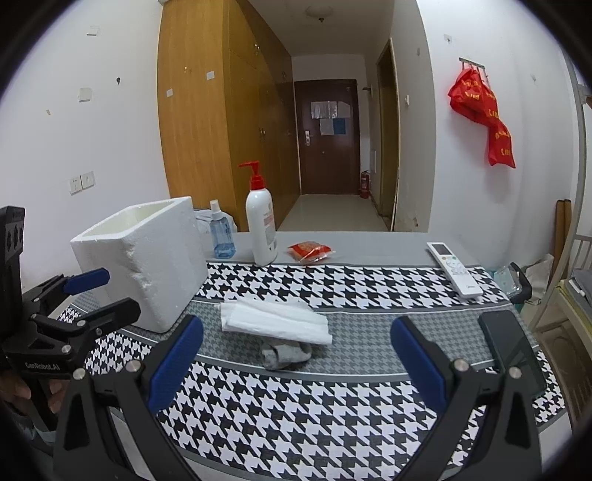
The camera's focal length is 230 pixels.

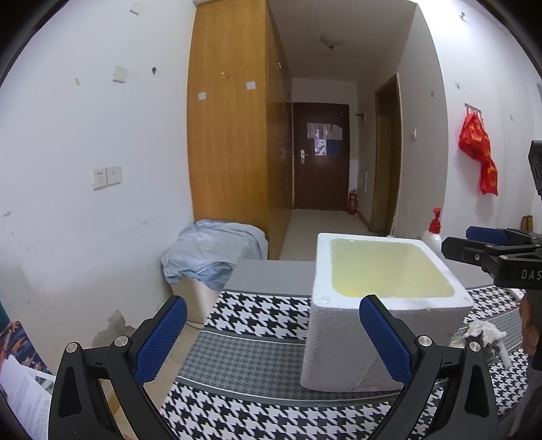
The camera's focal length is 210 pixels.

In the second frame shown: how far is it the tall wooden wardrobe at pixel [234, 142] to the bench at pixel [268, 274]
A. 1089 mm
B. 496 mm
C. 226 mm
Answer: A
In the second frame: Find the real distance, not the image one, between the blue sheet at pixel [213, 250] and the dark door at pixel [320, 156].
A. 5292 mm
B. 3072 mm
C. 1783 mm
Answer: B
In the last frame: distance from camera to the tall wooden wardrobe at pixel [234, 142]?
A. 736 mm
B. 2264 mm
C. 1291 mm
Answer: C
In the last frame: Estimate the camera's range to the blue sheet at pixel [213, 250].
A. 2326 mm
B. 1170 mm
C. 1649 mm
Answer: B
